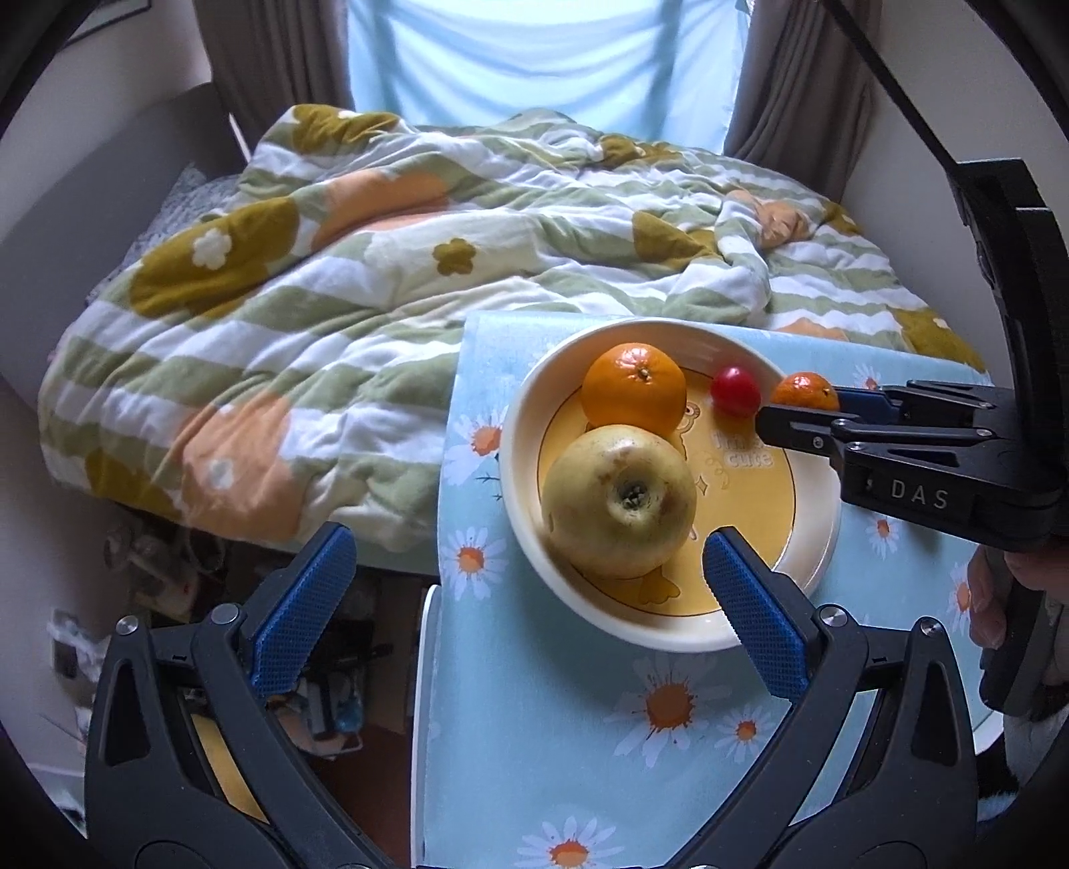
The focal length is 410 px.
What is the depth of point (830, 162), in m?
0.957
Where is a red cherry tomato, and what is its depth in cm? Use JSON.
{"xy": [736, 394], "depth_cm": 23.5}
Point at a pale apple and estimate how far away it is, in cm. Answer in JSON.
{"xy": [618, 493], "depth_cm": 16.1}
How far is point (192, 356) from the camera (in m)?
0.459
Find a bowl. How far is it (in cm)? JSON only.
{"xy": [755, 486], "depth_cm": 22.2}
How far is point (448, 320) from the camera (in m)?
0.574
